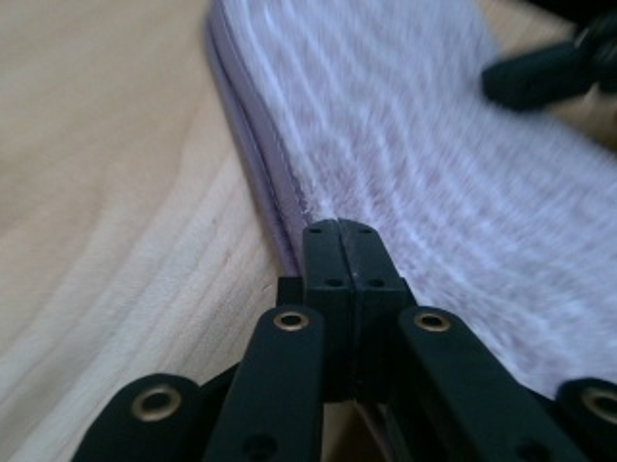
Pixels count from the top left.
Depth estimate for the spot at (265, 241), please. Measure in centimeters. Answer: Approx. 14.0 centimeters
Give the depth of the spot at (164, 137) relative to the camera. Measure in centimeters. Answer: Approx. 15.8 centimeters
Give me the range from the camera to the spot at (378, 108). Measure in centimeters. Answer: Approx. 17.6 centimeters
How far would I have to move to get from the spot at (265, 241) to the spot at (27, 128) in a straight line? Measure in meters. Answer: Approx. 0.097 meters
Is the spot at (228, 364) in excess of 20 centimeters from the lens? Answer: No
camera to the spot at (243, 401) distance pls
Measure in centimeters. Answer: Approx. 5.3 centimeters
